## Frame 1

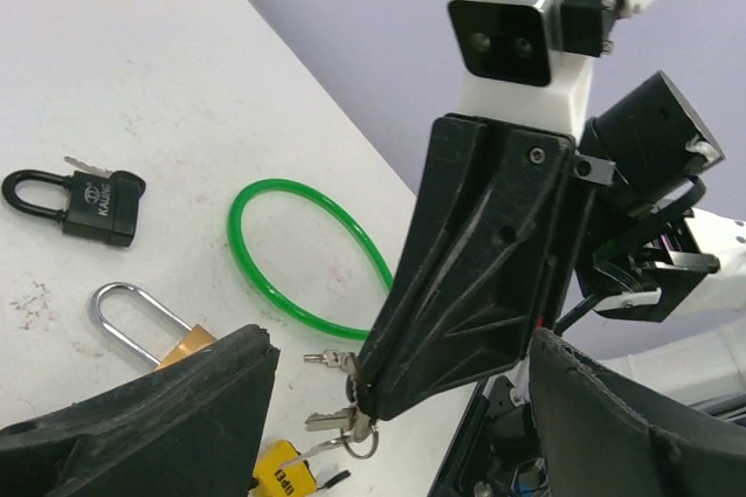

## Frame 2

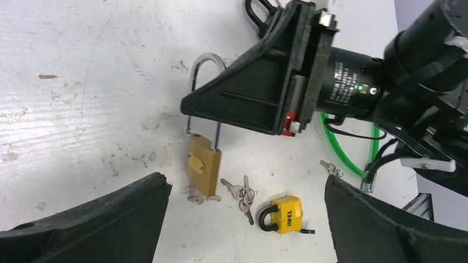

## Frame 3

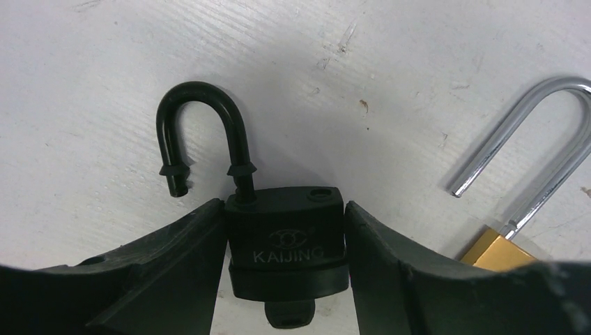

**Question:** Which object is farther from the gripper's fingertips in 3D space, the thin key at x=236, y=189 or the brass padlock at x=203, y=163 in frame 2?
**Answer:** The thin key.

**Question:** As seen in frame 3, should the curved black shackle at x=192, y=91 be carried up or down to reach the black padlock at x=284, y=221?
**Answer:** Down.

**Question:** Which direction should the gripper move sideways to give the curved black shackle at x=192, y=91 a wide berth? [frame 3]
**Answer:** Right.

